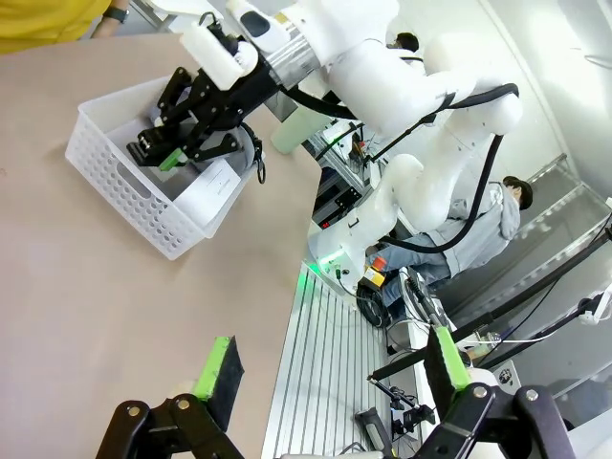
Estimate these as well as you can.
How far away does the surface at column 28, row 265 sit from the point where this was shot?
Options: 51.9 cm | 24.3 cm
24.3 cm
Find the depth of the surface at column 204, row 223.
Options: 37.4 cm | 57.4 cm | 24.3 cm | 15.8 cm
37.4 cm
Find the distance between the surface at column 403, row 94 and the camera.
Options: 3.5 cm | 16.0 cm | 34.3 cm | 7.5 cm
34.3 cm
